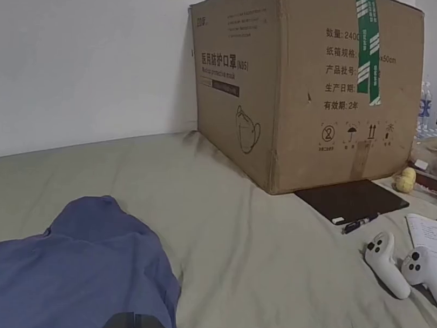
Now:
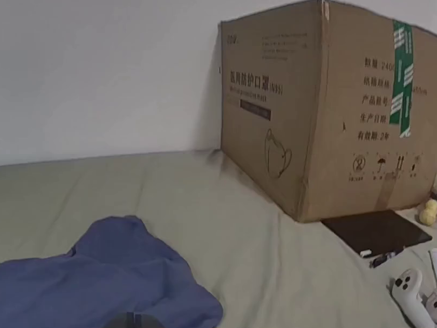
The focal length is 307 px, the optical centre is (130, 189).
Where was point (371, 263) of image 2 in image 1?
[343, 230]
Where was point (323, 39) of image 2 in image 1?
[281, 13]
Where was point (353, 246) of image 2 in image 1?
[325, 214]
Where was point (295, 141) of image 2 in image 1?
[262, 115]
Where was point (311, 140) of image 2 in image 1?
[276, 112]
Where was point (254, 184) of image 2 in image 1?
[228, 161]
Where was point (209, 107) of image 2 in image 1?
[183, 90]
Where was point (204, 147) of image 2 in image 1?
[181, 129]
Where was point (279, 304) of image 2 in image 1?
[247, 270]
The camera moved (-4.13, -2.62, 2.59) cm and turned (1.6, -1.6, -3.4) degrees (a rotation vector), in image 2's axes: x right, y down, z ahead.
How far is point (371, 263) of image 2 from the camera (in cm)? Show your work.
Same point in image 1: (343, 230)
Lens distortion: too large to triangulate
Depth by eye ≈ 46.8 cm
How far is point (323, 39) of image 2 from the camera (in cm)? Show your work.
Same point in image 1: (281, 13)
Lens distortion: too large to triangulate
Depth by eye ≈ 47.8 cm
